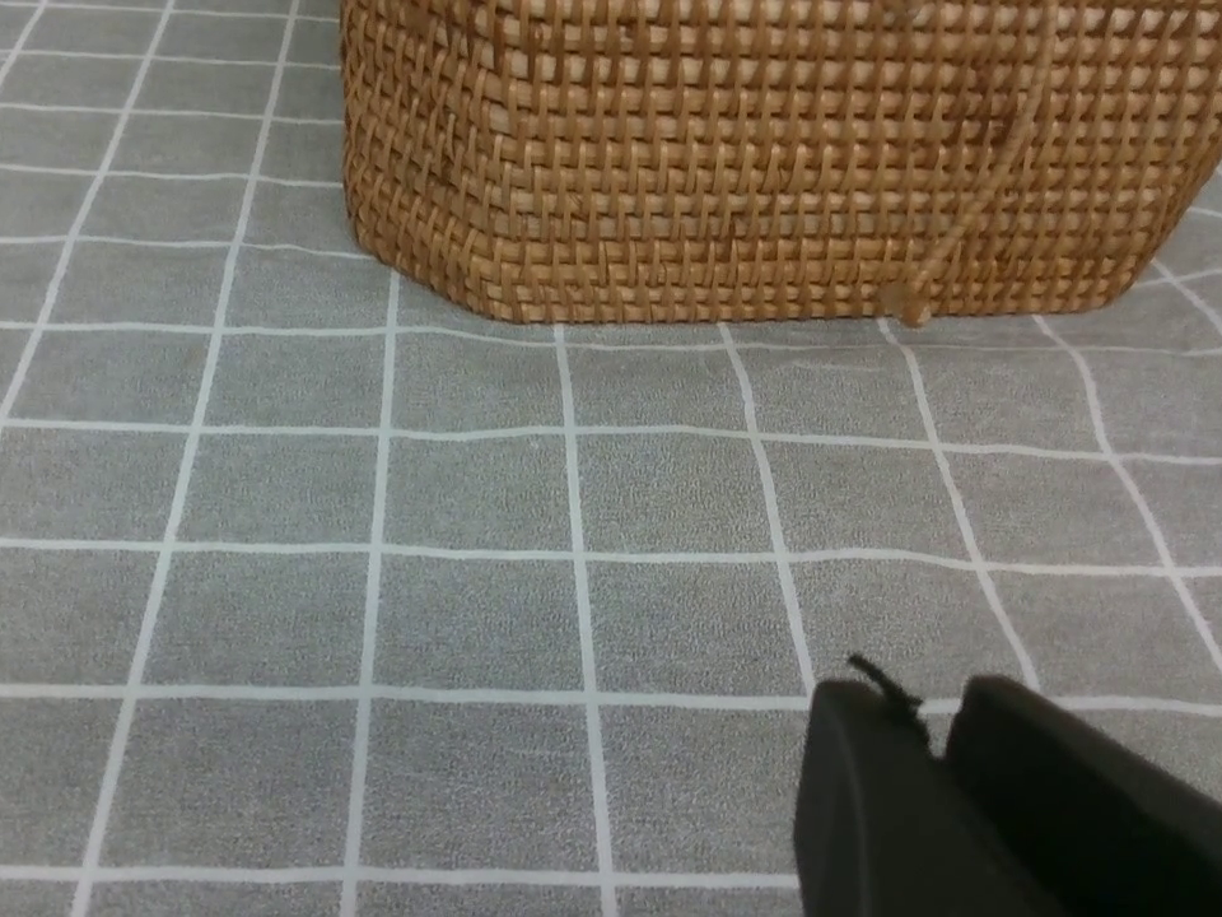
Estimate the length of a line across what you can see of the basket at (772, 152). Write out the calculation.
Physical span ≈ 23.0 cm
Edge pixels: (344, 163), (1217, 163)
Span in the image = 1217 - 344 = 873 px
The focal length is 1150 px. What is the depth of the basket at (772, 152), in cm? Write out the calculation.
Distance = focal length · physical span / span in the image = 1150 · 23.0 / 873 = 30.3 cm
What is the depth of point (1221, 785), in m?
0.223
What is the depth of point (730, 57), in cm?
26.4
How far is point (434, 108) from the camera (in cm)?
28.1
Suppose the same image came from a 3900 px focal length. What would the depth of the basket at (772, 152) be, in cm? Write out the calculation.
Distance = focal length · physical span / span in the image = 3900 · 23.0 / 873 = 102.7 cm
